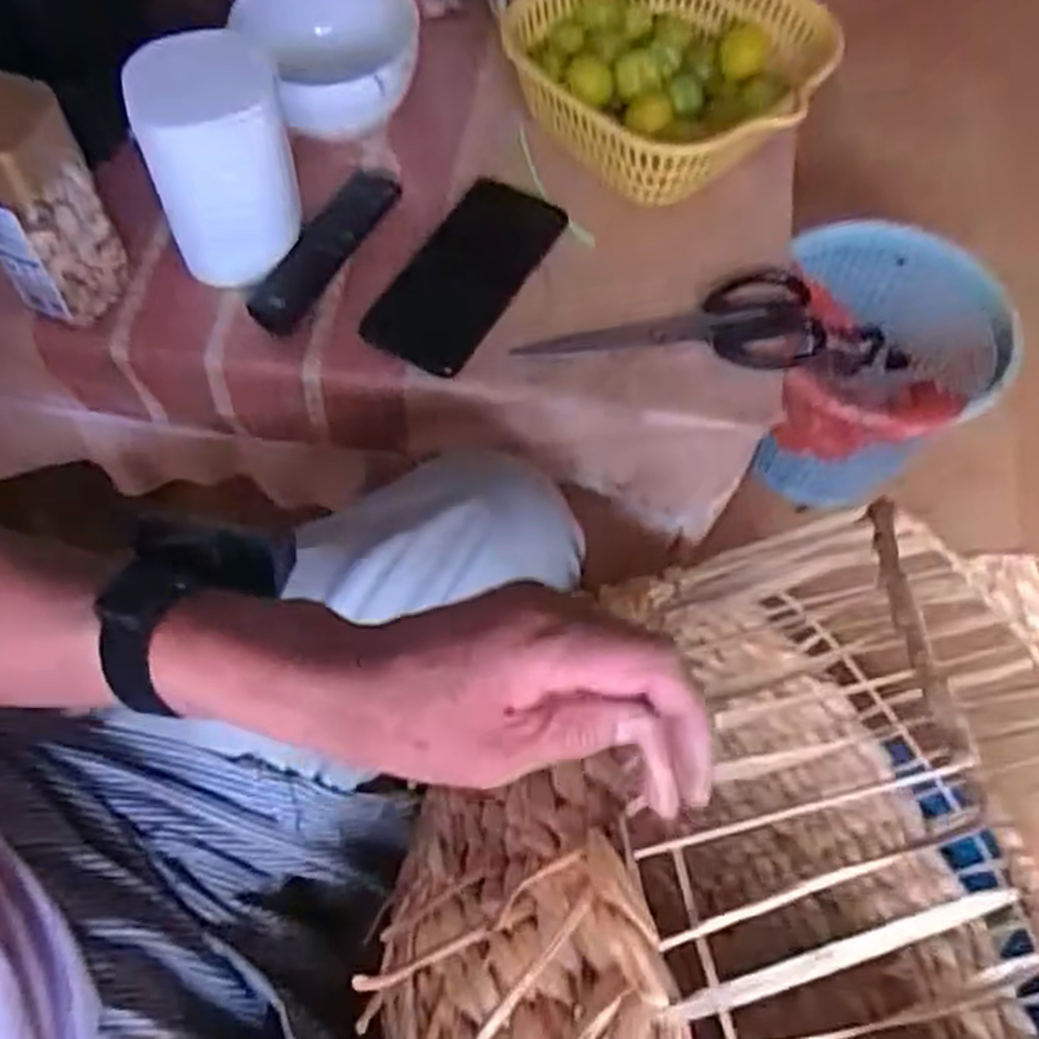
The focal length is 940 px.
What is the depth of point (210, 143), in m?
0.57
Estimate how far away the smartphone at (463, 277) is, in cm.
64.3
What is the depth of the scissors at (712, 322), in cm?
62.5
